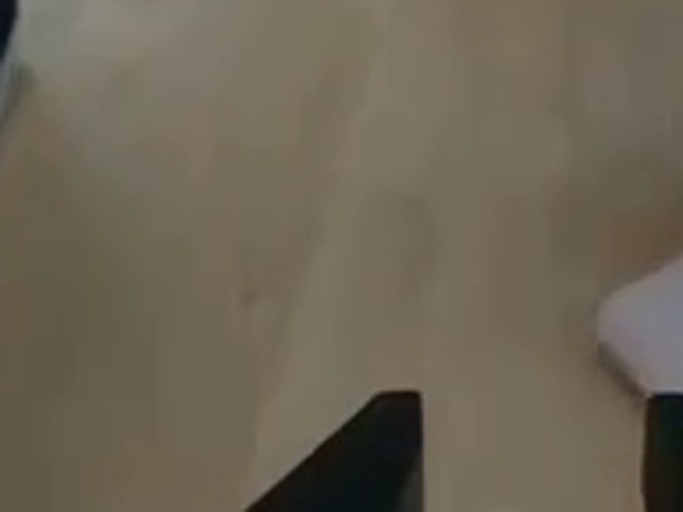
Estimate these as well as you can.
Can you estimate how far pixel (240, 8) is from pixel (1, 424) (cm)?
21

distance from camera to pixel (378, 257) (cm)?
39

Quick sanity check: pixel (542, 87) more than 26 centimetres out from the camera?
Yes.

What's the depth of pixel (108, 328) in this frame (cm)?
38

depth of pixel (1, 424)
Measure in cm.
36

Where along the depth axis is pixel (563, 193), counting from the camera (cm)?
41

